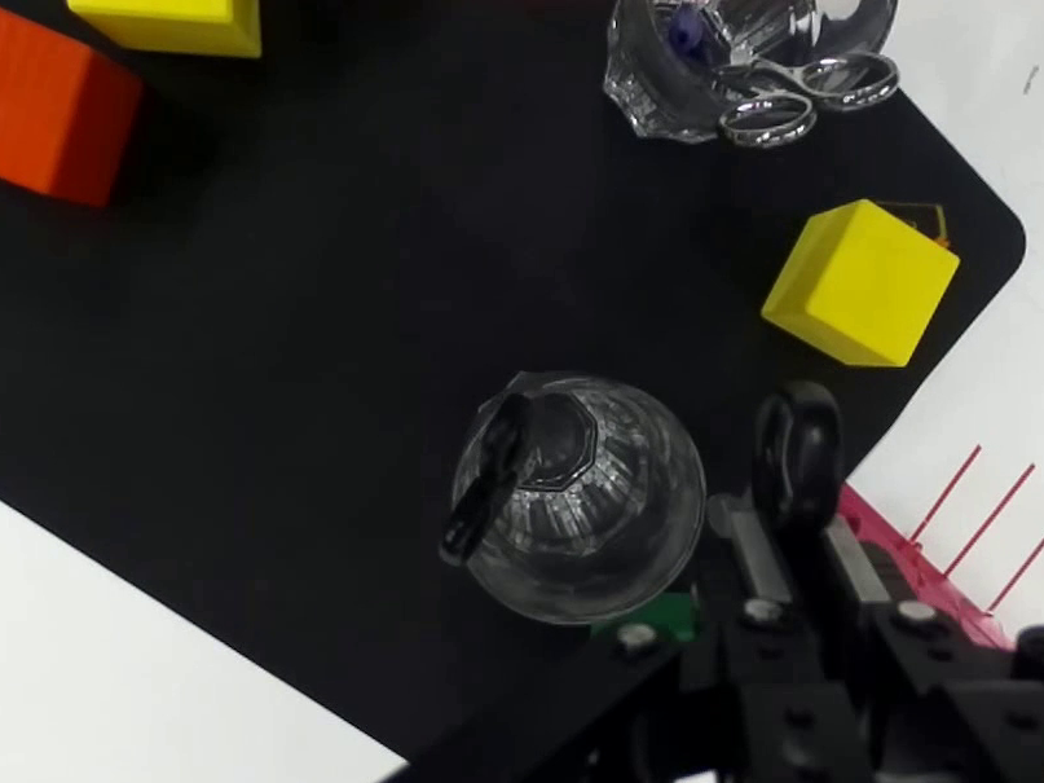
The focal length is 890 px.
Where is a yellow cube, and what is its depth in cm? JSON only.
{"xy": [866, 276], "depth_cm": 34.5}
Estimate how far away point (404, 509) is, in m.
0.383
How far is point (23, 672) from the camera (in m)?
0.368
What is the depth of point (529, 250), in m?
0.371
